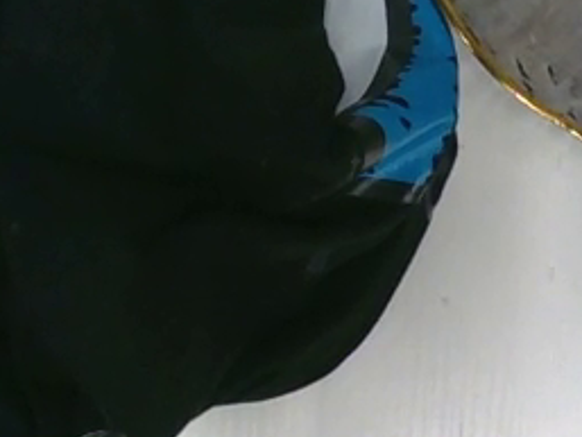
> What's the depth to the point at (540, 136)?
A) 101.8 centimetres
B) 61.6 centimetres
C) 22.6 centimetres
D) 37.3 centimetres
D
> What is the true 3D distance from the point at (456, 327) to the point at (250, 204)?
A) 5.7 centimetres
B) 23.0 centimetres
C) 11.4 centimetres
C
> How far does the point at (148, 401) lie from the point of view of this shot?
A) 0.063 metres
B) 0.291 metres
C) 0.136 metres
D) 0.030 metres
B
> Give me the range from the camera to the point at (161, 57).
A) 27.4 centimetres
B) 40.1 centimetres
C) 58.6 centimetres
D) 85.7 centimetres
A
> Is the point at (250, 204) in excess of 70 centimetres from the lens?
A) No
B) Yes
A
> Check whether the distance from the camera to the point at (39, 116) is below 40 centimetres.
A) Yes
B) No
A
